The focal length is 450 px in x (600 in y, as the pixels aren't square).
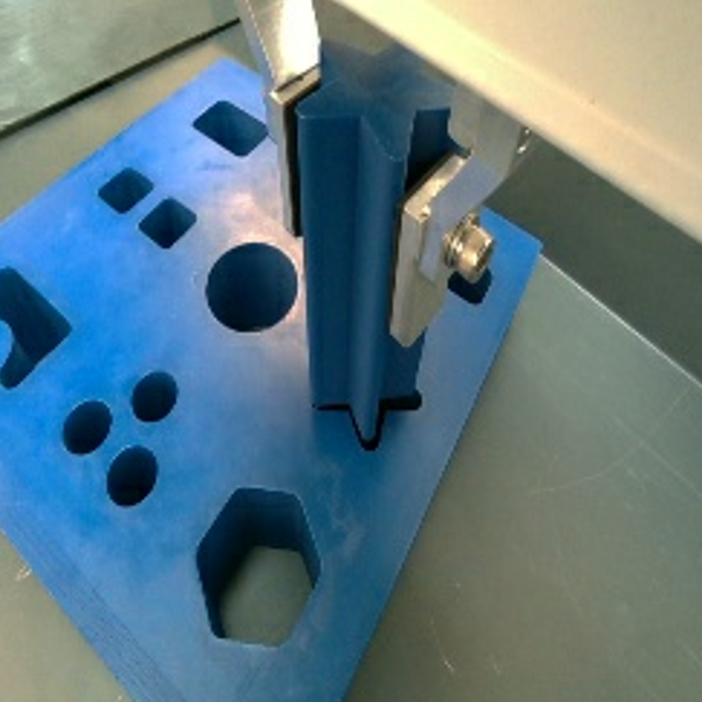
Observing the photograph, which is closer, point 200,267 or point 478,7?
point 478,7

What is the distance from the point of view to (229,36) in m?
0.414

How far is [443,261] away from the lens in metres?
0.113

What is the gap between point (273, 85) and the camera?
12.5cm

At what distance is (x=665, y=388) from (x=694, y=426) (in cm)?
2.0

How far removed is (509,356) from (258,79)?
0.208 m

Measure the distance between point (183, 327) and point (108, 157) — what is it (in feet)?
0.356

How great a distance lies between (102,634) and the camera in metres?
0.142

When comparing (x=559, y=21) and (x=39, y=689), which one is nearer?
(x=559, y=21)

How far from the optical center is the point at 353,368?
0.164m

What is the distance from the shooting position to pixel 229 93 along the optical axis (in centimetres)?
28.3

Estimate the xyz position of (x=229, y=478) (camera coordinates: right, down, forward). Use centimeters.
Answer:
(-4.6, 3.6, 16.9)

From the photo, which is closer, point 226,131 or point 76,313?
point 76,313

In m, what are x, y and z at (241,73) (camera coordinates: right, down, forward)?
(-0.073, -0.138, 0.294)

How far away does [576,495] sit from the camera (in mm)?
232

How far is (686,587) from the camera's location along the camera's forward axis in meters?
0.215

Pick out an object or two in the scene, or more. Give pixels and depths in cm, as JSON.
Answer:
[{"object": "board", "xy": [65, 238], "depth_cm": 21.8}, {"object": "hexagon", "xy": [261, 567], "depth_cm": 20.3}]

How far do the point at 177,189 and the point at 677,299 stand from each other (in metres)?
0.287
